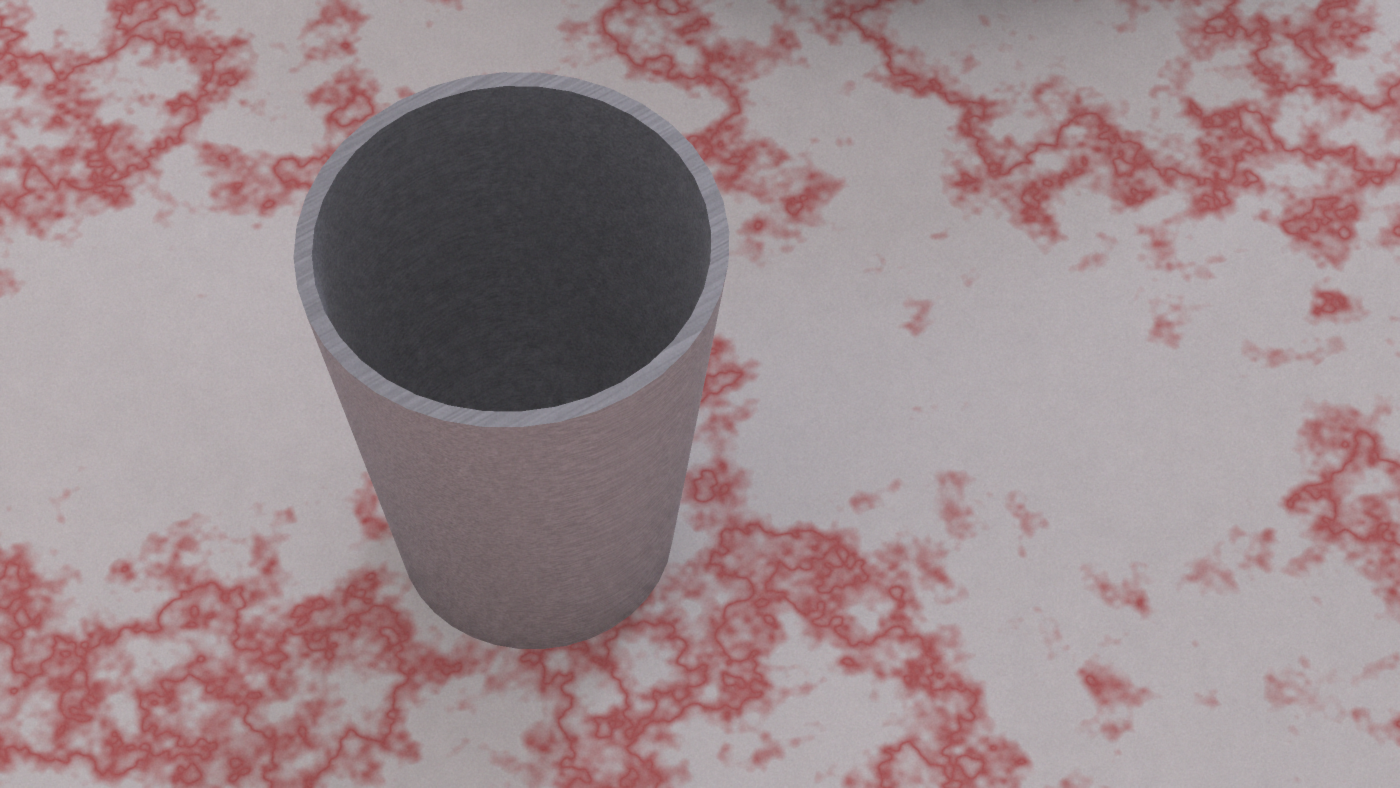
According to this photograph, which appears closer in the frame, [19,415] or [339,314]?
[339,314]

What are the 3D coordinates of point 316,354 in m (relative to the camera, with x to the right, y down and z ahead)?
(-0.073, -0.008, 0.742)

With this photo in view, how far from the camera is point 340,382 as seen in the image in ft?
2.10

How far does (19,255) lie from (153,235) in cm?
2.6

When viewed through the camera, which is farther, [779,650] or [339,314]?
[779,650]

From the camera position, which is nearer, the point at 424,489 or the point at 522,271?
the point at 424,489

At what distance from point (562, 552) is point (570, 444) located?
0.04 metres

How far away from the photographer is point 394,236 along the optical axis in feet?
2.22

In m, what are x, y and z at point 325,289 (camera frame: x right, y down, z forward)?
(-0.063, -0.018, 0.652)

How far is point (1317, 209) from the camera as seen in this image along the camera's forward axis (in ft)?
2.49

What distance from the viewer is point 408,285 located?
0.69 meters

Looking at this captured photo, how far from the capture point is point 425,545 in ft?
2.23

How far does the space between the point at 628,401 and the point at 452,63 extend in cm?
17.0

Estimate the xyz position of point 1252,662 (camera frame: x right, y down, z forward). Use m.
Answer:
(0.100, 0.049, 0.703)

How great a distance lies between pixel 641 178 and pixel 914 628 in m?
0.10

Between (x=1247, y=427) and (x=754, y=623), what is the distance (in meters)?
0.10

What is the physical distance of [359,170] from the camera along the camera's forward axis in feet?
2.16

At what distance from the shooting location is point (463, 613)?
699 mm

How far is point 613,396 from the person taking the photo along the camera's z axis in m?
0.63

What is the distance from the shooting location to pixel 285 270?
753 millimetres

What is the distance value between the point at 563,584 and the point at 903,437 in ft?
0.27
